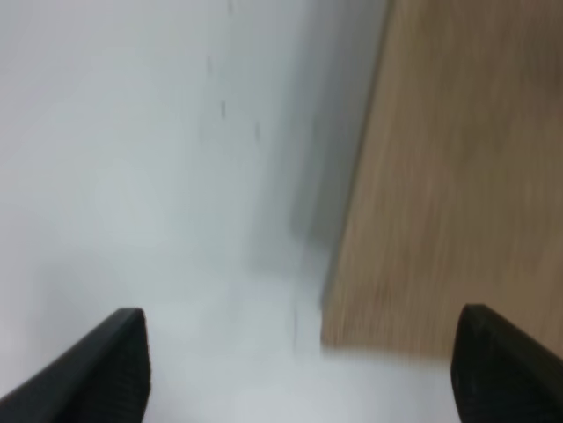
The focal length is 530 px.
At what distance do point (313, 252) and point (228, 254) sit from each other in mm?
52

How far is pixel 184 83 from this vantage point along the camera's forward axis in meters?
0.301

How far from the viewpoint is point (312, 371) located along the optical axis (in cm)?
34.6

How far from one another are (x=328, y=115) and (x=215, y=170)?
2.89 inches

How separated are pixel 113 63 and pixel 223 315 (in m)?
0.162

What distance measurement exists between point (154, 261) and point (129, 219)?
0.029 metres

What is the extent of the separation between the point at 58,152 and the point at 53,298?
91 mm

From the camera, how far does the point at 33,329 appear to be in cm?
34.0

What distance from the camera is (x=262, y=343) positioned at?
341 millimetres

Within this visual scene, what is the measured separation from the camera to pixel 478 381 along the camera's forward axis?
4.04 inches

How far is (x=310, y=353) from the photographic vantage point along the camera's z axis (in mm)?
343

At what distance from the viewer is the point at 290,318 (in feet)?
1.107

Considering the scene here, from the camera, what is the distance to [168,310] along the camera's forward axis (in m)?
0.336

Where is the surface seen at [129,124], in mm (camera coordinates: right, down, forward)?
(-87, -48, 308)

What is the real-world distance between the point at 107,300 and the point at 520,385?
289 millimetres

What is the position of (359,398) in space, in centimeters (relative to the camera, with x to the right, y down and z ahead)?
(5.1, 12.4, 35.0)

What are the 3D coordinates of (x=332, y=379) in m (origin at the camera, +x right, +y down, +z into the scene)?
(0.033, 0.110, 0.347)

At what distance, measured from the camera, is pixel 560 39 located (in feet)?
0.922
